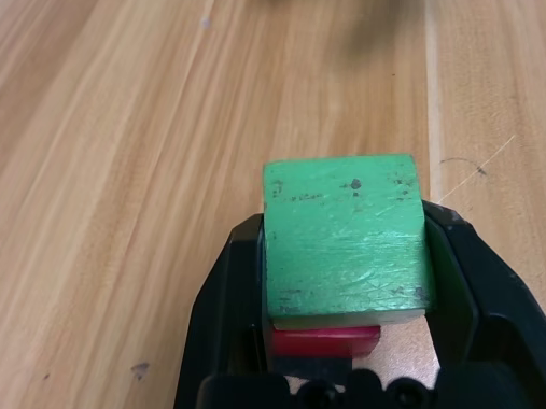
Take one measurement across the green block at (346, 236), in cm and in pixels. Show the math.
Real span ≈ 4.7 cm
Edge pixels: (342, 156), (351, 325)
Span in pixels = sqrt((351 - 342)^2 + (325 - 156)^2) = 169 px
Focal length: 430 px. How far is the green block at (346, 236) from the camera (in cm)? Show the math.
Distance = focal length * real span / span in pixels = 430 * 4.7 / 169 = 12.0 cm
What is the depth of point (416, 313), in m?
0.111
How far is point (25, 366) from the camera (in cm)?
17.6
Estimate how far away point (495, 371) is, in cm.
6.3
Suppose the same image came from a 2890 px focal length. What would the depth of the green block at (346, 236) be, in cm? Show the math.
Distance = focal length * real span / span in pixels = 2890 * 4.7 / 169 = 80.4 cm
